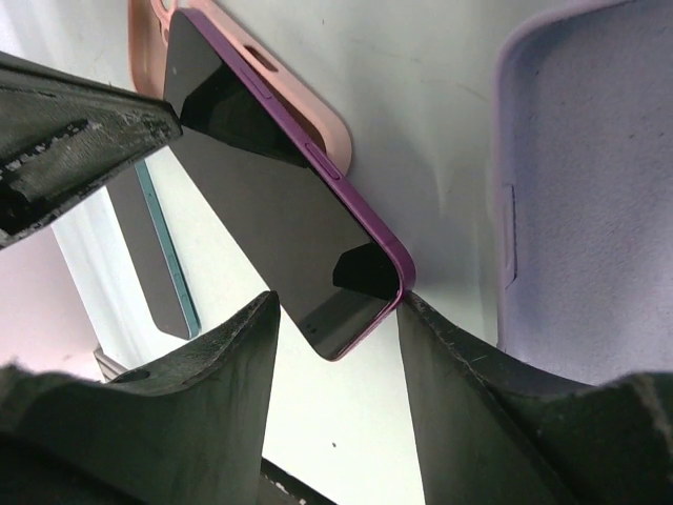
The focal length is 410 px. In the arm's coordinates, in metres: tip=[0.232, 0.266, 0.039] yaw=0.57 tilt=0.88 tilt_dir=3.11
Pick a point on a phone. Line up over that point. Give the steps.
Phone: pixel (340, 270)
Where the gripper would land: (349, 295)
Gap right in the picture ≈ -0.005 m
Gap up in the picture ≈ 0.009 m
Picture right, in the arm's axes = (cos(yaw), sin(yaw)) = (cos(0.57), sin(0.57)) = (0.842, 0.540)
Picture up, in the arm's axes = (-sin(yaw), cos(yaw)) = (-0.540, 0.842)
Move = gap right · picture right + gap up · picture up = -0.005 · (0.842, 0.540) + 0.009 · (-0.540, 0.842) = (-0.009, 0.005) m
Goal = tip + move = (0.232, 0.266) + (-0.009, 0.005) = (0.223, 0.271) m
Length of the move = √((-0.009)² + 0.005²) = 0.010 m
Already lined up (within 0.02 m)? 0.010 < 0.02, so yes
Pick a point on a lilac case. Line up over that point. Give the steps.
Lilac case: pixel (583, 155)
Where the gripper would land: (349, 295)
Gap right in the picture ≈ 0.062 m
Gap up in the picture ≈ 0.058 m
Picture right, in the arm's axes = (cos(yaw), sin(yaw)) = (cos(0.57), sin(0.57)) = (0.842, 0.540)
Picture up, in the arm's axes = (-sin(yaw), cos(yaw)) = (-0.540, 0.842)
Move = gap right · picture right + gap up · picture up = 0.062 · (0.842, 0.540) + 0.058 · (-0.540, 0.842) = (0.021, 0.082) m
Goal = tip + move = (0.232, 0.266) + (0.021, 0.082) = (0.253, 0.348) m
Length of the move = √(0.021² + 0.082²) = 0.085 m
Already lined up (within 0.02 m)? 0.085 ≥ 0.02, so no
